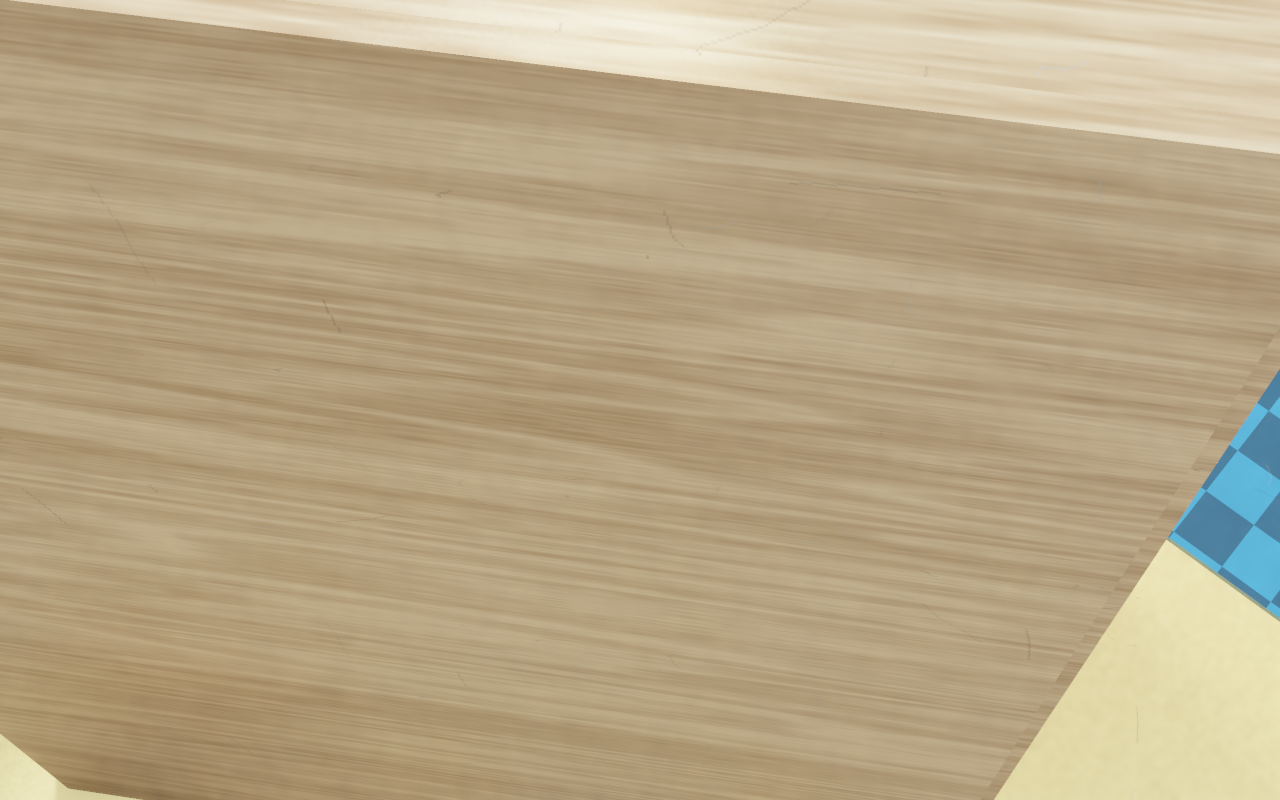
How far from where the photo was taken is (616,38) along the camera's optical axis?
0.205 m

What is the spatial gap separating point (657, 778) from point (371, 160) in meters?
0.289

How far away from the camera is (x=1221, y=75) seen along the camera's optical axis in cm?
20.2

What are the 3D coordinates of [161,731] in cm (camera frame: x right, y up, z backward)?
(-12.5, -8.7, -52.7)

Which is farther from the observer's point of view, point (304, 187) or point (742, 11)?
point (304, 187)

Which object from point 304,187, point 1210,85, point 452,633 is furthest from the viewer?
point 452,633

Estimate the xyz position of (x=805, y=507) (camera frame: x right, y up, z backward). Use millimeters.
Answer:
(25, -16, -307)

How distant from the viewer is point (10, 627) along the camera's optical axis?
0.450m

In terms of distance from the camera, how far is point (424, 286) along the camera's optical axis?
25.6cm

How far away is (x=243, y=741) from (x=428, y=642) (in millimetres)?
135

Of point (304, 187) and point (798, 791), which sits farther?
point (798, 791)

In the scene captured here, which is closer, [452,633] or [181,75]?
[181,75]

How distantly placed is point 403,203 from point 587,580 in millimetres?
133

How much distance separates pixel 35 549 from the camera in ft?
1.281

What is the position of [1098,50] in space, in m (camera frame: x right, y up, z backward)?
(0.046, 0.035, -0.204)

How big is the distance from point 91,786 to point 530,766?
18.5 centimetres

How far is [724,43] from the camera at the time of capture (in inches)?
8.06

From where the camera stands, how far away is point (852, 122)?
0.673ft

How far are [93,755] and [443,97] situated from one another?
40.5cm

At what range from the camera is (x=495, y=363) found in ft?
0.901

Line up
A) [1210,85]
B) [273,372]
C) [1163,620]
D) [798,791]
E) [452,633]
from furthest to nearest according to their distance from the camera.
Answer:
1. [1163,620]
2. [798,791]
3. [452,633]
4. [273,372]
5. [1210,85]

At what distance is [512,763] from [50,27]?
1.036 feet

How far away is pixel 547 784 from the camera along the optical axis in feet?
1.687
